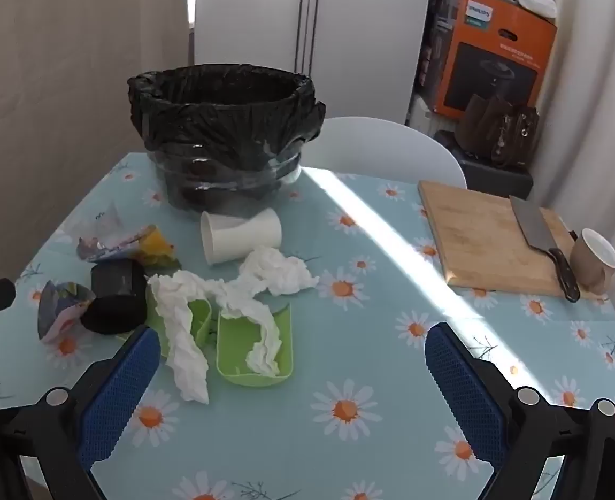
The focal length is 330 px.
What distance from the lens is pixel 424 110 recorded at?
119.8 centimetres

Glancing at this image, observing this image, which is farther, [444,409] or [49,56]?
[49,56]

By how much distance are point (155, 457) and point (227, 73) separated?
55.1cm

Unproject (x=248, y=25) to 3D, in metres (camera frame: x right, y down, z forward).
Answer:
(-0.238, -0.945, 1.139)

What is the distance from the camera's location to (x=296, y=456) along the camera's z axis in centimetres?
24.8

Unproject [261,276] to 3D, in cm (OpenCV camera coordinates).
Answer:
(-5.1, 3.0, 36.5)

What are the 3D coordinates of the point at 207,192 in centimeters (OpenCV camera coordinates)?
(-13.0, -7.4, 40.9)

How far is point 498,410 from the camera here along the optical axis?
65mm

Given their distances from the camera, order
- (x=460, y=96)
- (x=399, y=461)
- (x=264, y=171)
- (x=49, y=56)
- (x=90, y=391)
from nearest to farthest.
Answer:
(x=90, y=391) → (x=399, y=461) → (x=264, y=171) → (x=49, y=56) → (x=460, y=96)

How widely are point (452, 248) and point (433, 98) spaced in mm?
910

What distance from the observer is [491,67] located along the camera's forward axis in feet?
3.067

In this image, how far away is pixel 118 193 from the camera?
0.490 metres

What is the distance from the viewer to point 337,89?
1.323 metres

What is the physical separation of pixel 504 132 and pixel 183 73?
985 millimetres

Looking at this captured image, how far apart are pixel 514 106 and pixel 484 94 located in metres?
0.154

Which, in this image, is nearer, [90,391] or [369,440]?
[90,391]

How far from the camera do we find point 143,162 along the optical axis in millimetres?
572

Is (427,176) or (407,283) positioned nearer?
(407,283)

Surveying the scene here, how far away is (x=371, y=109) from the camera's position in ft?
4.506

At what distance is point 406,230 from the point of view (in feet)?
1.641

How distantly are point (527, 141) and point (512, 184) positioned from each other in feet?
0.565

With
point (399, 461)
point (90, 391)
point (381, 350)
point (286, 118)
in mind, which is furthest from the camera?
point (286, 118)

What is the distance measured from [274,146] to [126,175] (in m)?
0.333
